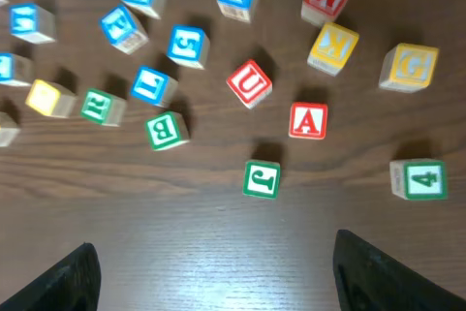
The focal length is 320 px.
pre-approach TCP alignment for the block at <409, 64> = Right by 161 millimeters / up by 29 millimeters.
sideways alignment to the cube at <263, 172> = Right by 48 millimeters.
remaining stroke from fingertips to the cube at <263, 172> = 173 millimeters.
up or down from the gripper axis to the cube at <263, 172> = Down.
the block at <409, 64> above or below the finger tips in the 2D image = Above.
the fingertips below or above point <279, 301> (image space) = Above.
